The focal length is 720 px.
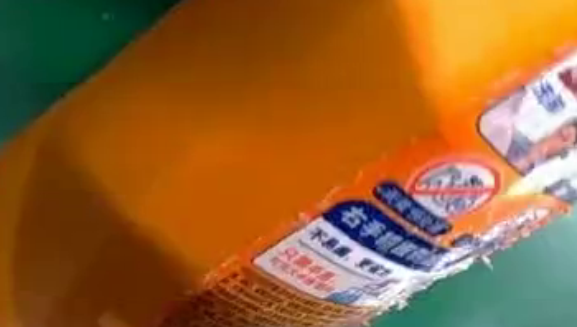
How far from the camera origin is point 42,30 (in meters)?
0.171

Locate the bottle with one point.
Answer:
(379, 99)

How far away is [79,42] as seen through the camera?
0.575 ft

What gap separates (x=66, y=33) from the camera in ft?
0.567

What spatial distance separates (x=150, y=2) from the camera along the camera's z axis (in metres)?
0.168
